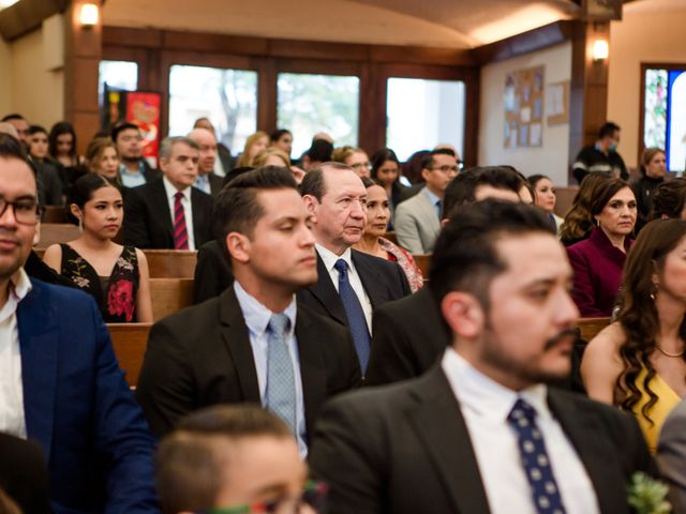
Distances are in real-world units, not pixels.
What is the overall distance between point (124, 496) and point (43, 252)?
322 centimetres

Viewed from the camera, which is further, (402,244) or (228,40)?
(228,40)

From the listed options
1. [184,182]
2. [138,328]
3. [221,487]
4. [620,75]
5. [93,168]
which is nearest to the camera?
[221,487]

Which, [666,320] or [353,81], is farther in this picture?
[353,81]

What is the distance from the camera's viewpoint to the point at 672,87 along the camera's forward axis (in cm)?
1369

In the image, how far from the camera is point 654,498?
182cm

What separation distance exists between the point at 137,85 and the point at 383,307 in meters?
11.6

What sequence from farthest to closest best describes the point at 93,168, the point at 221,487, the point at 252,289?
1. the point at 93,168
2. the point at 252,289
3. the point at 221,487

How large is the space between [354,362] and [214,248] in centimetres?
186

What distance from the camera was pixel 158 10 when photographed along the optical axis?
14.1 metres

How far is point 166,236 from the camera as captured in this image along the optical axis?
6754mm

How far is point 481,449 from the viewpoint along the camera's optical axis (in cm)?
188

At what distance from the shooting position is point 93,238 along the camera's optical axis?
5.40 metres

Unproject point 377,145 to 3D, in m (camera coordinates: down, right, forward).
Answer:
(-1.45, 0.45, 15.12)

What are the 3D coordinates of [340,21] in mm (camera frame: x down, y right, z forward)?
(-2984, -34, 14805)

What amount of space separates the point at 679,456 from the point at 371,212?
312cm

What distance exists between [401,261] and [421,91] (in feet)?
34.3

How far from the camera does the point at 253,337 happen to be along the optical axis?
115 inches

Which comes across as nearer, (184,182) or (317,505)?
(317,505)

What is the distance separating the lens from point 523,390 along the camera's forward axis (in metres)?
1.94

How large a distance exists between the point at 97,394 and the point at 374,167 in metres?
6.59

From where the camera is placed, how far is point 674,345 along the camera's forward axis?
3393 millimetres

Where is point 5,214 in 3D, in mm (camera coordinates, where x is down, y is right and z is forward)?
(-89, -706, 2445)
